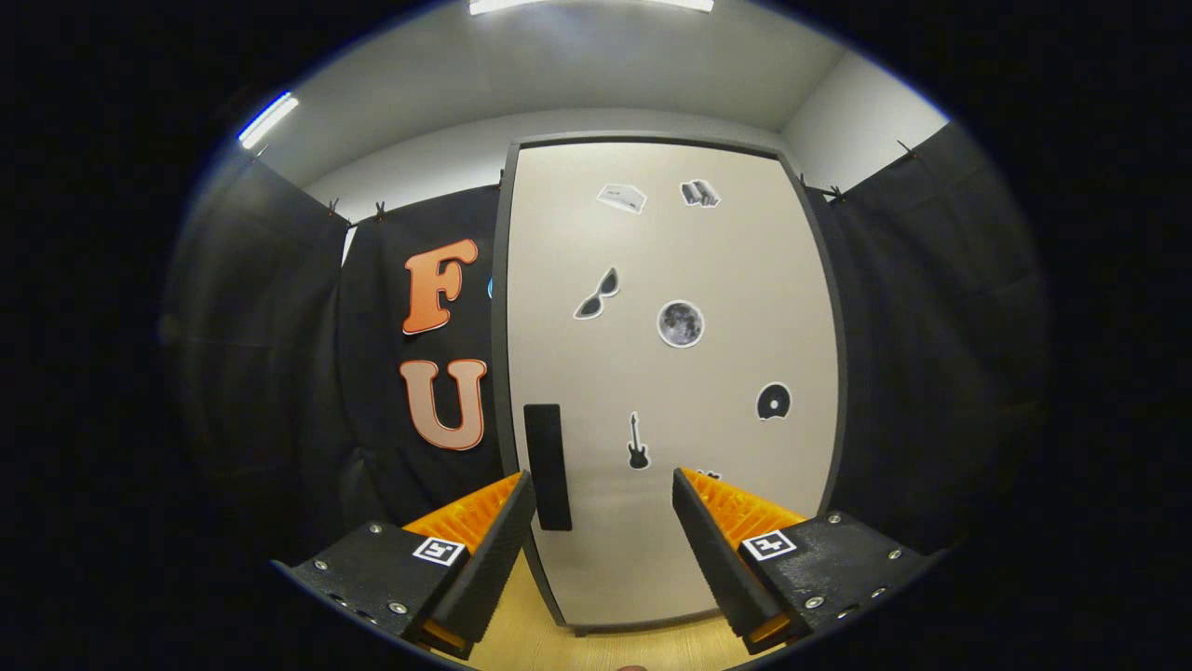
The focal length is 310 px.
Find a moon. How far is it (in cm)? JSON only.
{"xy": [681, 323], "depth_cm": 27.8}
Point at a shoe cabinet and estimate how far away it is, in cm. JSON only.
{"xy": [670, 373], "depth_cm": 27.4}
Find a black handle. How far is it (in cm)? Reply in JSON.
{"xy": [547, 466], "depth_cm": 27.4}
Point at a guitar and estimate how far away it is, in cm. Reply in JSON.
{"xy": [634, 445], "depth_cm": 27.0}
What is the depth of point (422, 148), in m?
0.96
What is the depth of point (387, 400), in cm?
76.9
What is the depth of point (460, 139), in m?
0.95
